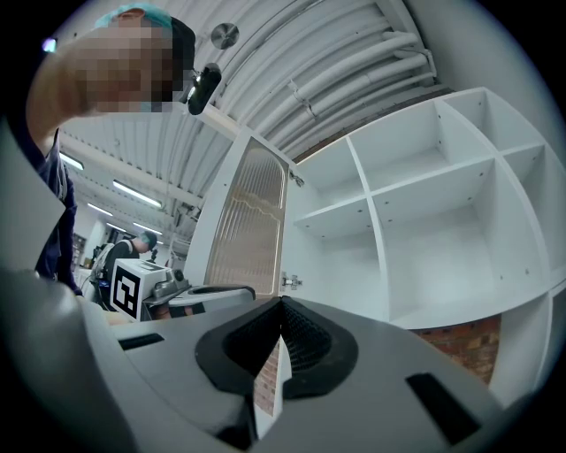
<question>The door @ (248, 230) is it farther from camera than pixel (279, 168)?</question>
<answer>No.</answer>
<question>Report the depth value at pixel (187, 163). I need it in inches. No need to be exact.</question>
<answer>69 in.</answer>
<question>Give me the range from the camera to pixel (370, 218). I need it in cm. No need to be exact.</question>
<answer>42 cm.</answer>
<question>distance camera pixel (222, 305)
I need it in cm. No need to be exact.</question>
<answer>14 cm.</answer>
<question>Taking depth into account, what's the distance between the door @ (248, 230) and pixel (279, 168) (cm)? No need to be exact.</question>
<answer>32 cm.</answer>
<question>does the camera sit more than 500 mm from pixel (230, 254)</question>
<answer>No.</answer>
